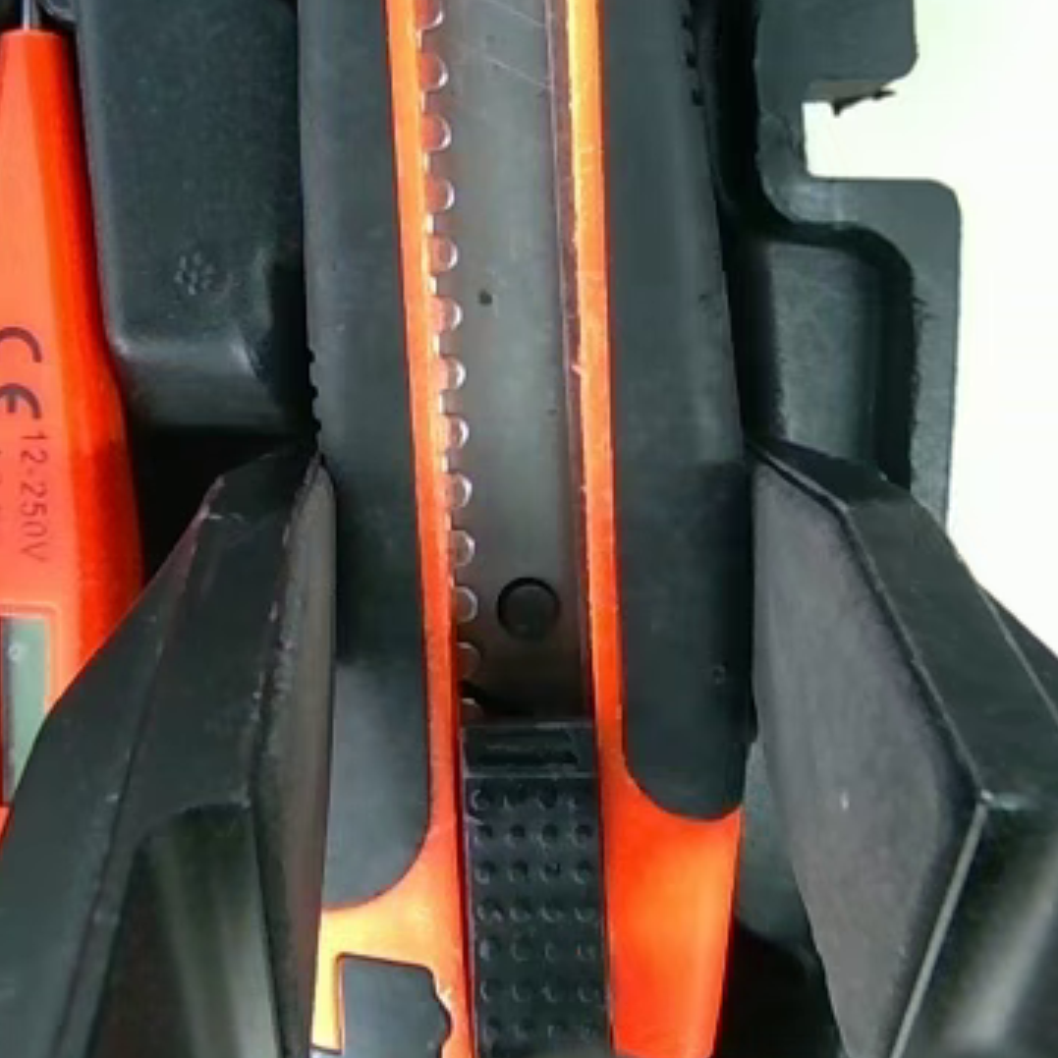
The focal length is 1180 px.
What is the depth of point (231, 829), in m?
0.062
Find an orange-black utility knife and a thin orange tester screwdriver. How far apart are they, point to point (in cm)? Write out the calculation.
Orange-black utility knife: pixel (529, 411), depth ≈ 10.2 cm
Thin orange tester screwdriver: pixel (36, 561), depth ≈ 9.3 cm
Difference in the image plane ≈ 4.2 cm
Depth difference = 10.2 - 9.3 = 0.9 cm
Straight-line distance = √(difference in the image plane² + depth difference²) = √(4.2² + 0.9²) = 4.3 cm
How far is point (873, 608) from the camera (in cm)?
7.4
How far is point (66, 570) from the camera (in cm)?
9.3
